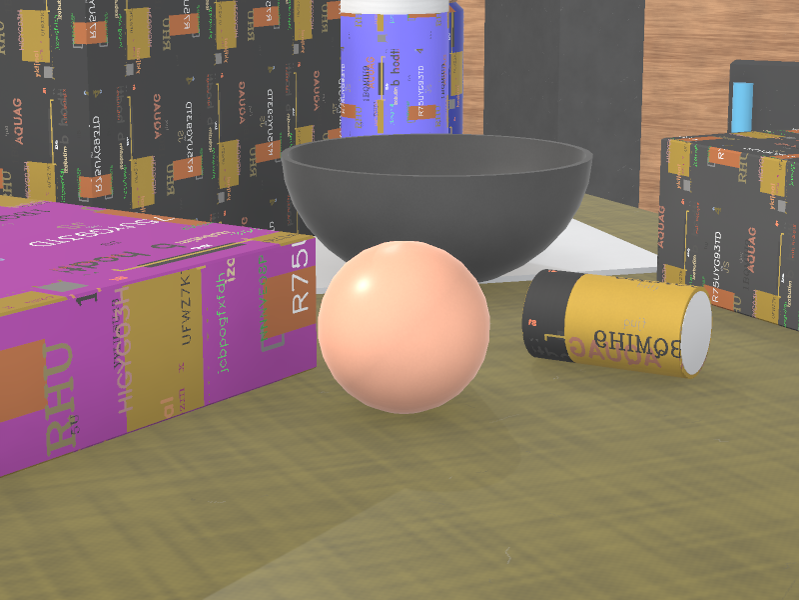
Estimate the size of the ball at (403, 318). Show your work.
Real size ≈ 5.6 cm
Endpoints: (403, 241), (403, 413)
Size in pixels = 413 − 241 = 172 px
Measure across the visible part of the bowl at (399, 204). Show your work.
Real size ≈ 12.2 cm
Endpoints: (291, 199), (575, 213)
Size in pixels = √((575 − 291)² + (213 − 199)²) = 284 px
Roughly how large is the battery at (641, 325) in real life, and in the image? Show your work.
Real size ≈ 6.8 cm
Endpoints: (522, 311), (712, 334)
Size in pixels = √((712 − 522)² + (334 − 311)²) = 191 px
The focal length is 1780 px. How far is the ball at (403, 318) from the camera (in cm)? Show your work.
Depth = focal length × real size ÷ size in pixels = 1780 × 5.6 ÷ 172 = 58.0 cm
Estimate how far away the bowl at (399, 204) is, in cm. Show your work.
Depth = focal length × real size ÷ size in pixels = 1780 × 12.2 ÷ 284 = 76.5 cm
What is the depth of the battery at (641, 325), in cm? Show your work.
Depth = focal length × real size ÷ size in pixels = 1780 × 6.8 ÷ 191 = 63.4 cm
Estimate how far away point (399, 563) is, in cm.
45.6
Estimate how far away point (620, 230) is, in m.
0.92
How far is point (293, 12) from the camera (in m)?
0.85
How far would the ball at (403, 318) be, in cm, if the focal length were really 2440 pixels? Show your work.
Depth = focal length × real size ÷ size in pixels = 2440 × 5.6 ÷ 172 = 79.4 cm
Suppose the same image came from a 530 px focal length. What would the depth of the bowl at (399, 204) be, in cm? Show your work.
Depth = focal length × real size ÷ size in pixels = 530 × 12.2 ÷ 284 = 22.8 cm
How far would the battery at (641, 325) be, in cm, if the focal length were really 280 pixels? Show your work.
Depth = focal length × real size ÷ size in pixels = 280 × 6.8 ÷ 191 = 10.0 cm
